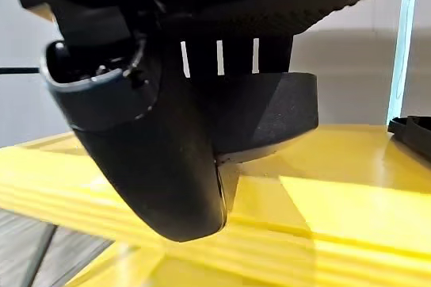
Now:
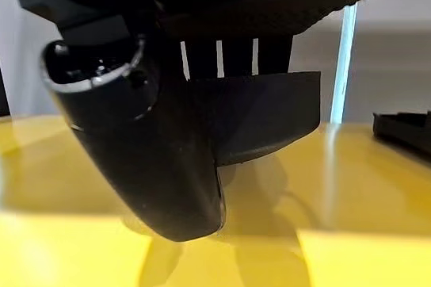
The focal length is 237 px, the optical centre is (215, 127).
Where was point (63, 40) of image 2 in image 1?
on the gripper
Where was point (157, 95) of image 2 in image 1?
on the gripper
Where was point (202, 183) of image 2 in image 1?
on the gripper
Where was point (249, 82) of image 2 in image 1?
on the gripper
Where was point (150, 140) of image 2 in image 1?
on the gripper
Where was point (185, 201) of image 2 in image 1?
on the gripper
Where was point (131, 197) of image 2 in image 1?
on the gripper
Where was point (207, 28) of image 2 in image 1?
on the gripper
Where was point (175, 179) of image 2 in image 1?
on the gripper
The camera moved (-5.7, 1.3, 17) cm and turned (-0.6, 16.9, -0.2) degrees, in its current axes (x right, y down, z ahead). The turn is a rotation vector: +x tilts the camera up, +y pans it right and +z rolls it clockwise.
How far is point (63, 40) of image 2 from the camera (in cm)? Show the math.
Same point in image 1: it moves with the camera, so can't triangulate
Estimated depth ≈ 5.1 cm
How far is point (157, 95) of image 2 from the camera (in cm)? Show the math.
Same point in image 1: it moves with the camera, so can't triangulate
Estimated depth ≈ 5.2 cm
